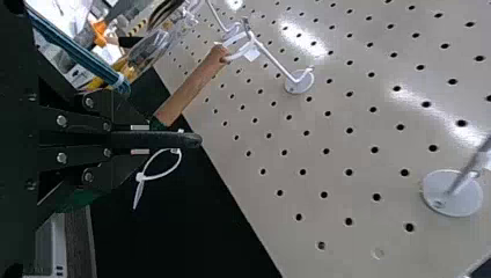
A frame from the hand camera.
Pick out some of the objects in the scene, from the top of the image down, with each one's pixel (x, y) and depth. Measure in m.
- orange plastic object: [99, 28]; 0.441 m
- white metal stand: [233, 29]; 0.397 m
- white zip tie: [247, 46]; 0.231 m
- clear plastic container: [143, 56]; 0.345 m
- wooden handle: [214, 61]; 0.229 m
- white metal stand: [299, 81]; 0.285 m
- white metal stand: [448, 192]; 0.178 m

